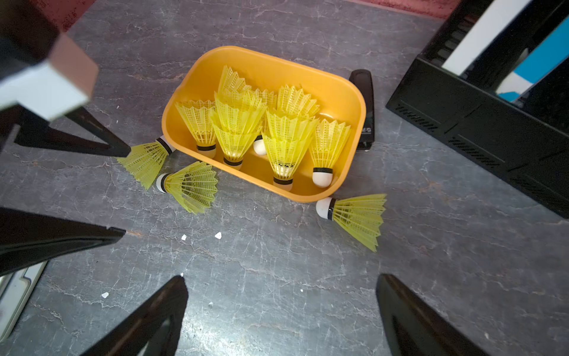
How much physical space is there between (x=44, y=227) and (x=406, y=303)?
0.197 meters

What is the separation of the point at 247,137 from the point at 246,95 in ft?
0.200

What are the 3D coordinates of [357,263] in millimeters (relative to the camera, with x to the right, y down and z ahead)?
(96, 104, 250)

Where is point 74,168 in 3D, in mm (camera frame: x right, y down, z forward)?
(-333, -9, 322)

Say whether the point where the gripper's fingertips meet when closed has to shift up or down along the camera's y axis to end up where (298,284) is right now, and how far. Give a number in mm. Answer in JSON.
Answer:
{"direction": "down", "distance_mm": 77}

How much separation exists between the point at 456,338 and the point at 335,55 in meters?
0.386

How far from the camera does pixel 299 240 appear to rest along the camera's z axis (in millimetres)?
263

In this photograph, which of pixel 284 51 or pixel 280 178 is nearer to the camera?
pixel 280 178

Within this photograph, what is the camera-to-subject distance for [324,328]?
23.1 cm

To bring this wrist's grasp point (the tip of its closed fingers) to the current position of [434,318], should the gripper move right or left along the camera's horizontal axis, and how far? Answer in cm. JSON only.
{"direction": "right", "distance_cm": 4.9}

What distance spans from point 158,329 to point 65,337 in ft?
1.024

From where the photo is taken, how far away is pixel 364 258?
0.824 ft

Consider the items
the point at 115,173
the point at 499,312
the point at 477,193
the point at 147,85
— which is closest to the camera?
the point at 499,312

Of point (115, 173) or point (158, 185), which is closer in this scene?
point (158, 185)

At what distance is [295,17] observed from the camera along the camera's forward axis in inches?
15.49

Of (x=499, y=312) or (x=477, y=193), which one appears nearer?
(x=499, y=312)

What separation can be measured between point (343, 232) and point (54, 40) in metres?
0.285

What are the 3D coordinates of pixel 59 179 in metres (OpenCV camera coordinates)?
(-0.354, 0.008, 0.318)

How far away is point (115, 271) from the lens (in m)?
0.267

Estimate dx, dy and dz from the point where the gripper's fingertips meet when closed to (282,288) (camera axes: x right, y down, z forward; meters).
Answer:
(0.002, 0.081, 0.152)

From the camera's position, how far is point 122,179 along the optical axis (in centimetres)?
31.0

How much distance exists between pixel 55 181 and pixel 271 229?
0.354 meters

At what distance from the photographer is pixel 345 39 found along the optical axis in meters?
0.366

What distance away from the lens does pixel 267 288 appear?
24.8 cm

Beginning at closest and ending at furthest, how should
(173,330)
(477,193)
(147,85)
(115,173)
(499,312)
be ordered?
(173,330) < (499,312) < (477,193) < (115,173) < (147,85)

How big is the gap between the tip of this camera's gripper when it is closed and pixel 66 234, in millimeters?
148

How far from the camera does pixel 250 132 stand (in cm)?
24.0
